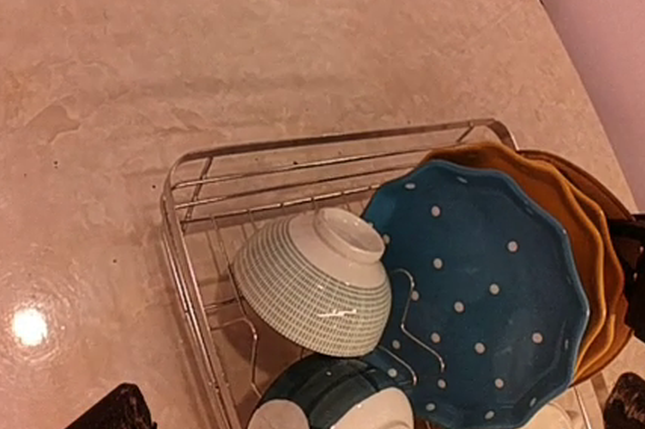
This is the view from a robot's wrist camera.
If the gripper wants to line up with the blue dotted plate at (491, 308), which way should it move laterally?
Answer: right
in the photo, which way should the gripper shift sideways to get out of the way of the yellow plate at (538, 179)?
Answer: left
